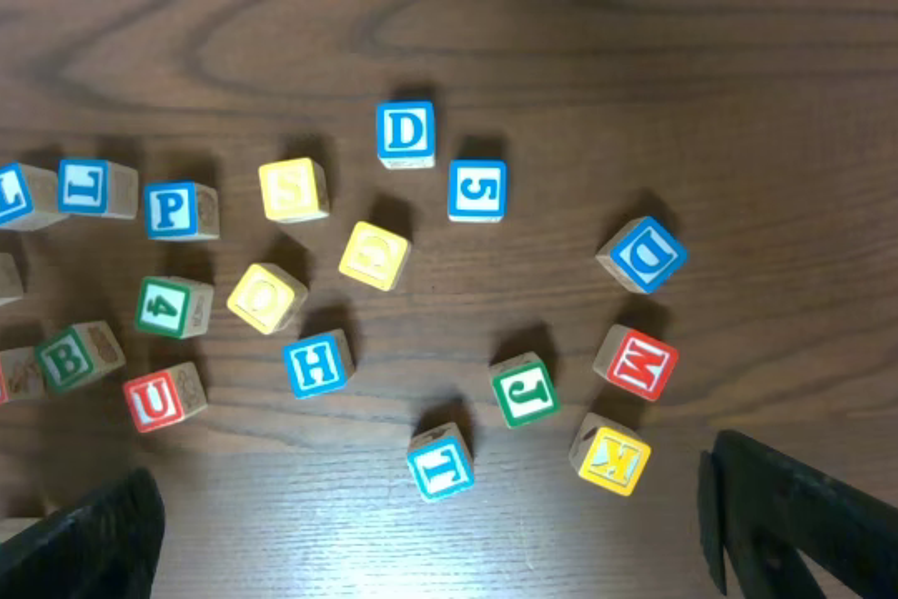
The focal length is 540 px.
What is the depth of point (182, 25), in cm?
32.8
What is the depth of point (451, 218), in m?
0.296
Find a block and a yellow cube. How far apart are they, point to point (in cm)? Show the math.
Block: pixel (641, 257), depth ≈ 28.3 cm
Yellow cube: pixel (378, 250), depth ≈ 29.4 cm
Difference across the image ≈ 13.9 cm
Depth difference = 29.4 - 28.3 = 1.1 cm
Distance = √(difference across the image² + depth difference²) = √(13.9² + 1.1²) = 13.9 cm
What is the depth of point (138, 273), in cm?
33.7
